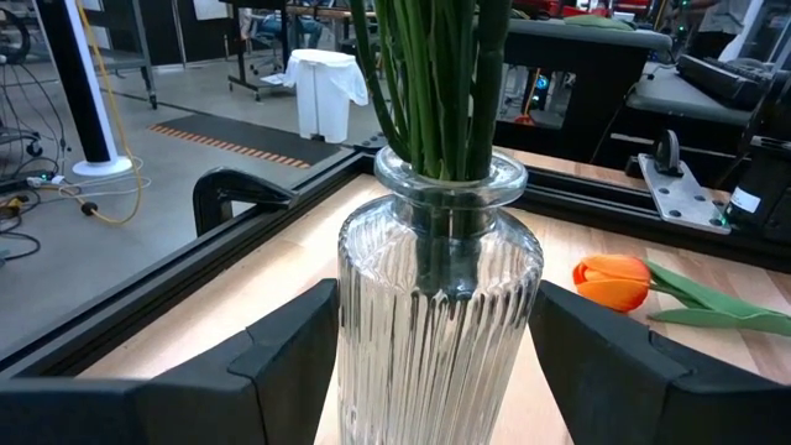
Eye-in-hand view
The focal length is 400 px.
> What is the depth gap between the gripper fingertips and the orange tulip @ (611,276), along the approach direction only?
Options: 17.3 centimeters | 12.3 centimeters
12.3 centimeters
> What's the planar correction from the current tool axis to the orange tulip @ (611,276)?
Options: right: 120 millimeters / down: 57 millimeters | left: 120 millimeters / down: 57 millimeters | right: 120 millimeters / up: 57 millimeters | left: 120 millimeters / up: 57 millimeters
right: 120 millimeters / down: 57 millimeters
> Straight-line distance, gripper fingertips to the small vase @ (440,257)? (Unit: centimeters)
2.2 centimeters
